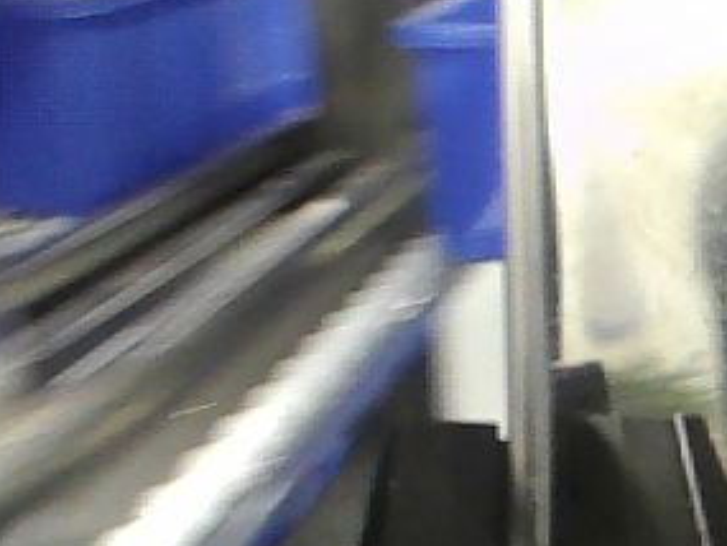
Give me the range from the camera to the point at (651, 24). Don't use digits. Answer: Sixteen centimetres.
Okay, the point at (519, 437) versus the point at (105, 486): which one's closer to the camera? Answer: The point at (519, 437).
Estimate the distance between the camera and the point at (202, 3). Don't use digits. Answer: Ninety-three centimetres.
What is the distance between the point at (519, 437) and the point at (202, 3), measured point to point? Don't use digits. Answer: Eighty-five centimetres.
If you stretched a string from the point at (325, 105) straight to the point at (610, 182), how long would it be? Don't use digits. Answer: Eighty-one centimetres.
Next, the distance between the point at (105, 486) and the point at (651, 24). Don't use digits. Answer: Forty-seven centimetres.
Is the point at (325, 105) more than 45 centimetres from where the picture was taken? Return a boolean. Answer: True
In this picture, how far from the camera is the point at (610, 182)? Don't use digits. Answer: Sixteen centimetres.
